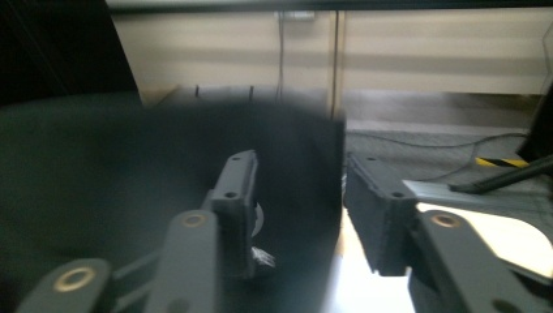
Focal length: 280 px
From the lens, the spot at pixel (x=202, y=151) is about 6 in away.
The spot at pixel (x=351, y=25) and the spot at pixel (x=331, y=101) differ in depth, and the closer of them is the spot at pixel (x=351, y=25).
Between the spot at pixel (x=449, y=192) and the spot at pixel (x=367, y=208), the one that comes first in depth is the spot at pixel (x=367, y=208).
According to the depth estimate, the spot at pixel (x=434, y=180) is 48 in from the camera.
